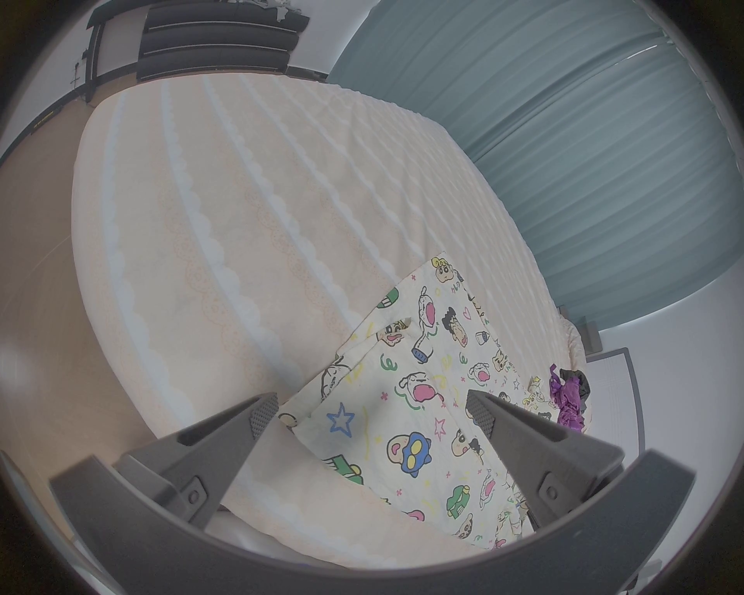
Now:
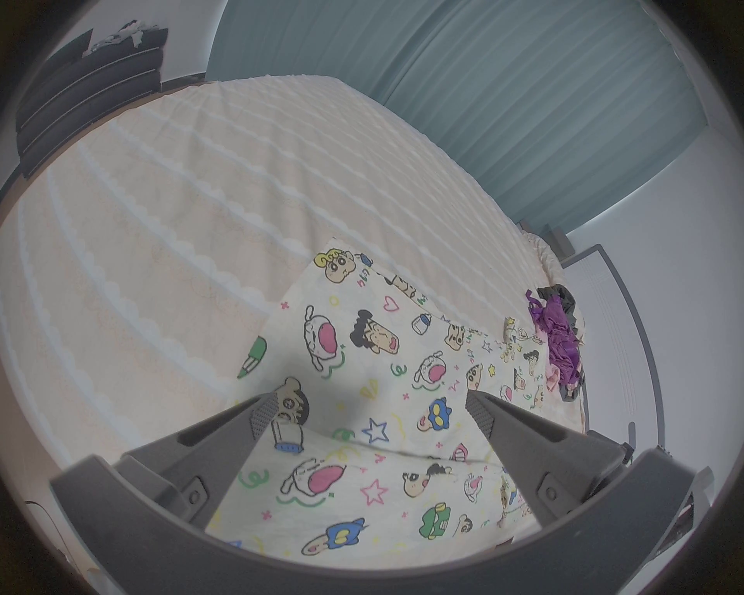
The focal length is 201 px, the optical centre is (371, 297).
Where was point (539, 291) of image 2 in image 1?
[562, 371]
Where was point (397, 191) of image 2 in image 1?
[478, 241]
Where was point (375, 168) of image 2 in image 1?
[466, 217]
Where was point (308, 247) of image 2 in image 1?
[423, 252]
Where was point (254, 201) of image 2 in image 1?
[392, 203]
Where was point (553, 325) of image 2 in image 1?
[566, 403]
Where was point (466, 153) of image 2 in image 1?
[530, 228]
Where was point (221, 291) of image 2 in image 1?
[366, 252]
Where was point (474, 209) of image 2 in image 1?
[527, 279]
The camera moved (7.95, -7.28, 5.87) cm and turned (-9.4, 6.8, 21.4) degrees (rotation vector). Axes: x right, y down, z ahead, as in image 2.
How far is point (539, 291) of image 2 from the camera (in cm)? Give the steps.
Same point in image 1: (562, 371)
Lens distortion: too large to triangulate
Depth ≈ 69.5 cm
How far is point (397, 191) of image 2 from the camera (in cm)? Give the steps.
Same point in image 1: (478, 241)
Lens distortion: too large to triangulate
Depth ≈ 39.5 cm
